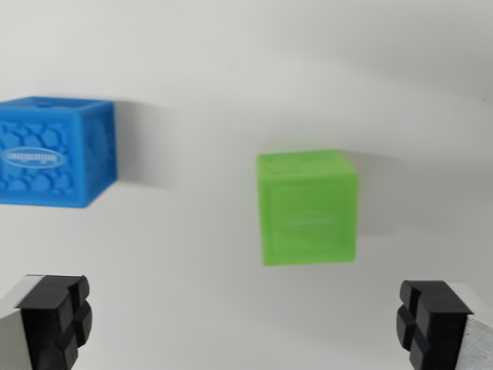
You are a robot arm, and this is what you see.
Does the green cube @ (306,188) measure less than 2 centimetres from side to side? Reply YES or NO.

NO

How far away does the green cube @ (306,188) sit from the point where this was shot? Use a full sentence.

The z-distance from the camera to the green cube @ (306,188) is 21 centimetres.

